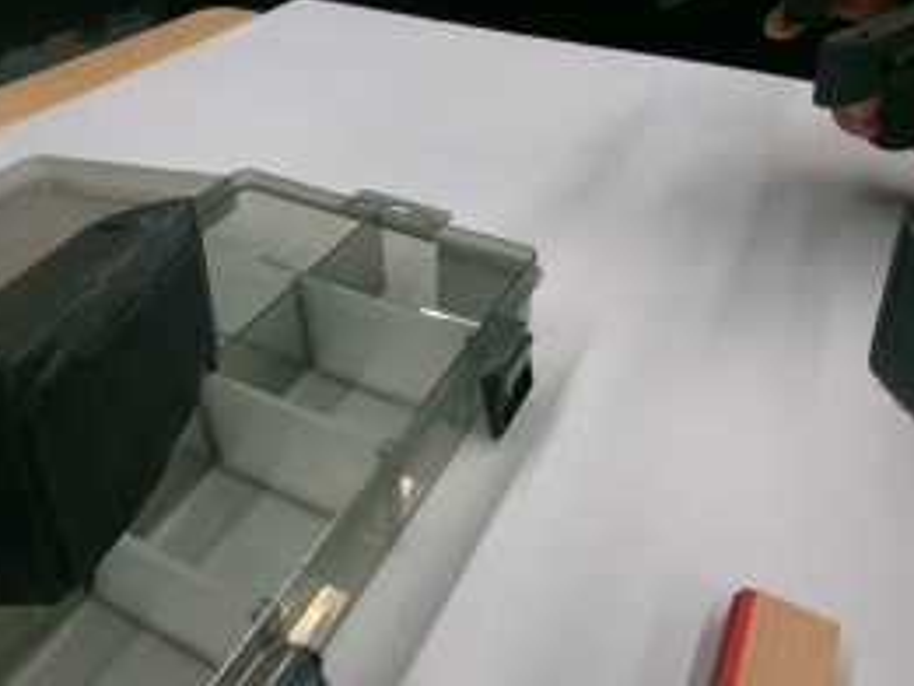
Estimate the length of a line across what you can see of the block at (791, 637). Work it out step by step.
Real size ~ 2.7 cm
Opposite edges: (723, 637), (838, 637)
Size in pixels = 838 - 723 = 115 px
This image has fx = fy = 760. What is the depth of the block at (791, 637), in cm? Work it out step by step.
Distance = focal length * real size / size in pixels = 760 * 2.7 / 115 = 17.8 cm
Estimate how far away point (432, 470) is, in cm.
22.4
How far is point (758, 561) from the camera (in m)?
0.21
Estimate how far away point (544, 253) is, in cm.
33.5
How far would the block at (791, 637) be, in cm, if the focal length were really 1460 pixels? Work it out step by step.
Distance = focal length * real size / size in pixels = 1460 * 2.7 / 115 = 34.3 cm
